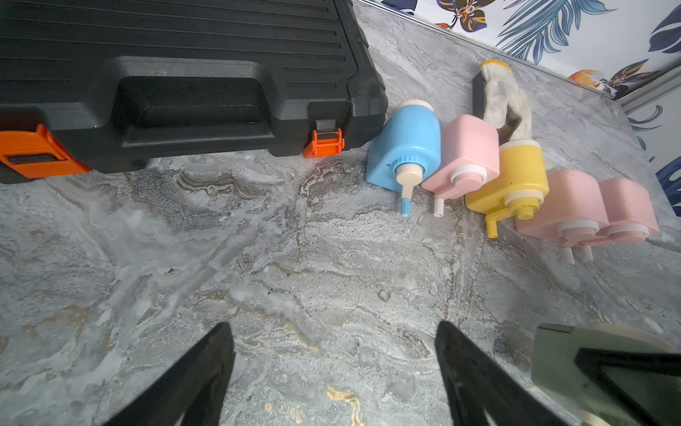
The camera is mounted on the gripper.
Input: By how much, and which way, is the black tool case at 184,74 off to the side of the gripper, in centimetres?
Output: left: 12.5cm
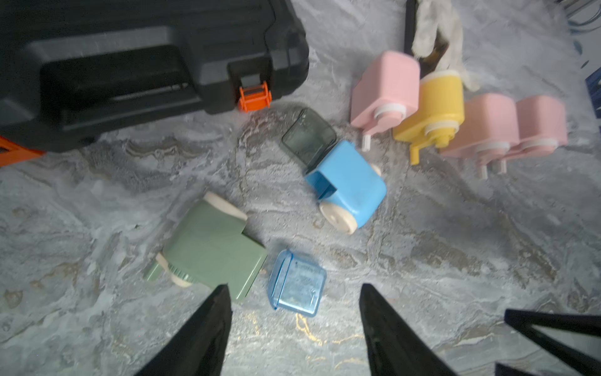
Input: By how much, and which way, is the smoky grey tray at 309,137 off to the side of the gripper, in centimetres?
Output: right: 1.8cm
